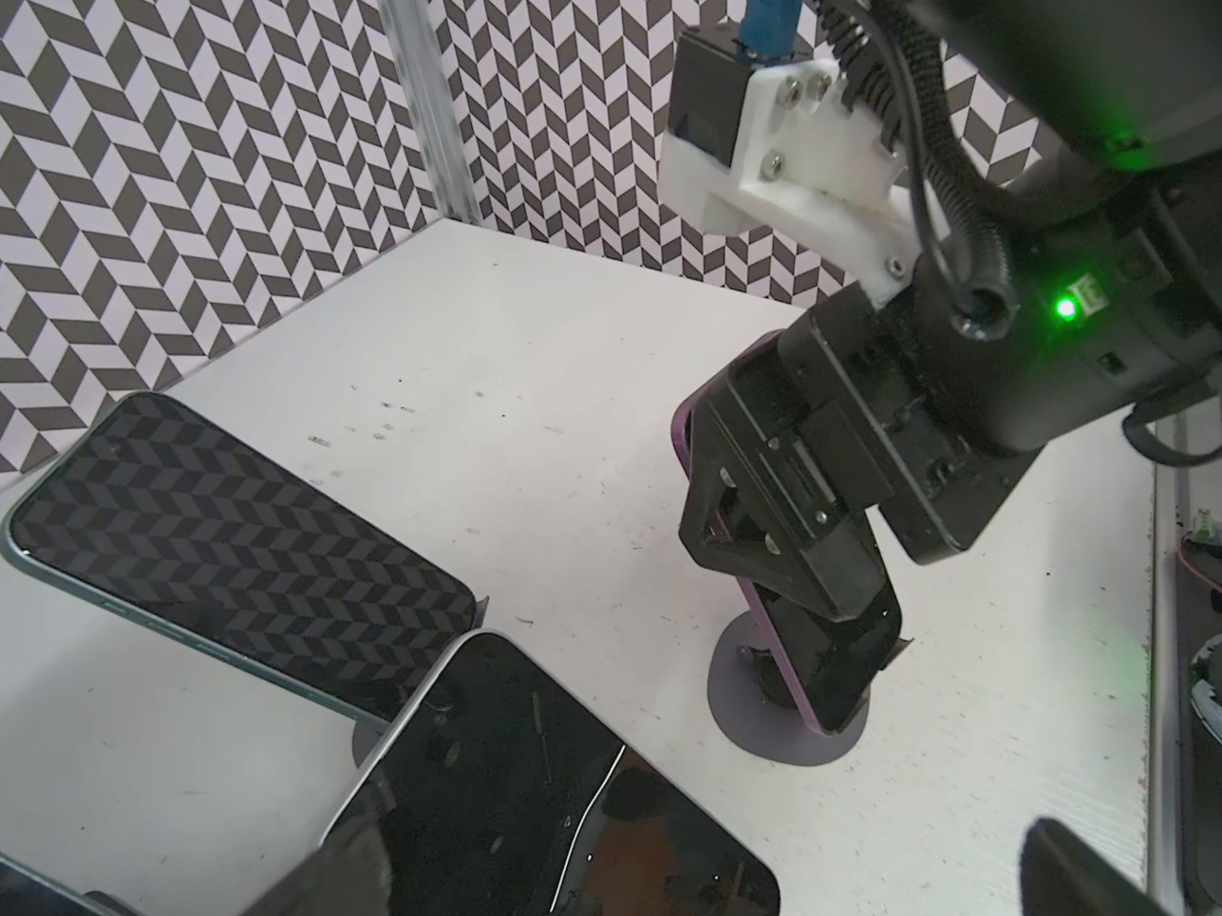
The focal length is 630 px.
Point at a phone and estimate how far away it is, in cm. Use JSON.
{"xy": [168, 522], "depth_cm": 20.7}
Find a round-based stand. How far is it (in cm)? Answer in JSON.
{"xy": [763, 728], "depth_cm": 31.3}
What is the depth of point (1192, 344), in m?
0.123
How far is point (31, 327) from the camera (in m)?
0.452
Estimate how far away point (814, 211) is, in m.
0.173
